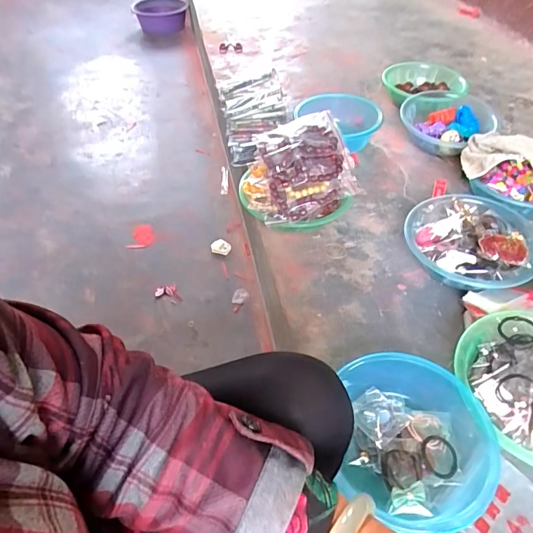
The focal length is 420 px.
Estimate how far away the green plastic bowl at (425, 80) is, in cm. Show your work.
Opposite edges: (387, 92), (463, 78)
Real size ≈ 22.2 cm
Size in pixels = √((463 - 387)² + (92 - 78)²) = 77 px
Distance = focal length × real size / size in pixels = 420 × 22.2 / 77 = 121.1 cm
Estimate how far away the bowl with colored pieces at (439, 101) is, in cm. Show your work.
Opposite edges: (401, 121), (498, 122)
Real size ≈ 24.6 cm
Size in pixels = √((498 - 401)² + (122 - 121)²) = 97 px
Distance = focal length × real size / size in pixels = 420 × 24.6 / 97 = 106.5 cm
